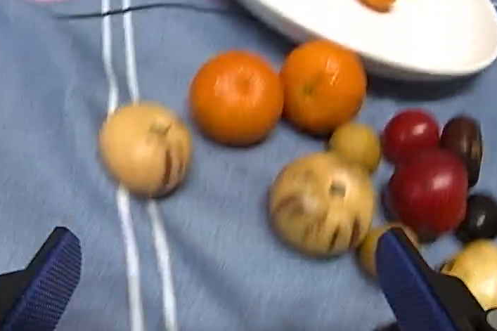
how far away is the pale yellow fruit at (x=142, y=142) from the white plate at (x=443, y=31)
It comes to 27.2 cm.
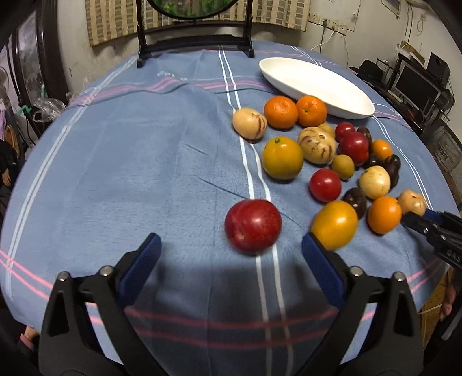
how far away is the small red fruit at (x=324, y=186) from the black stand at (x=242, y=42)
It comes to 55.3 cm.
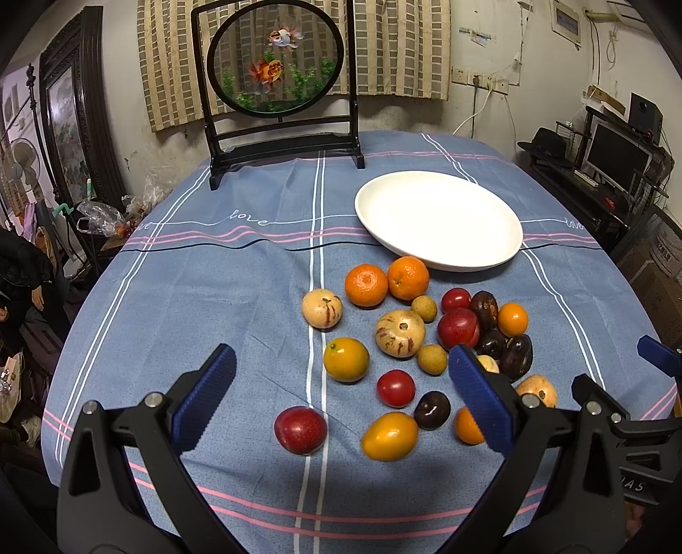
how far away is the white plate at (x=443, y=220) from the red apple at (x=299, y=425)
It comes to 34.7 cm.
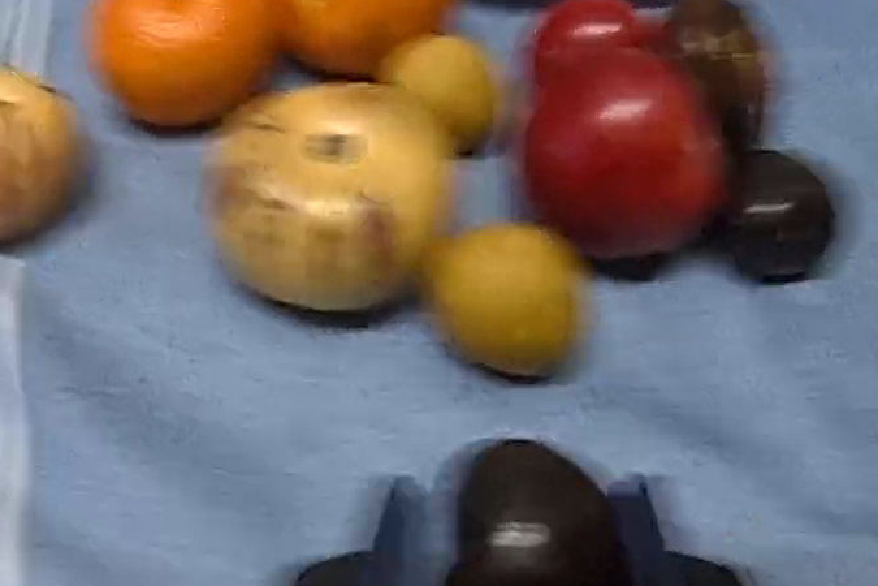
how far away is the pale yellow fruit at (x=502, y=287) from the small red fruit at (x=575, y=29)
It comes to 7.4 cm.
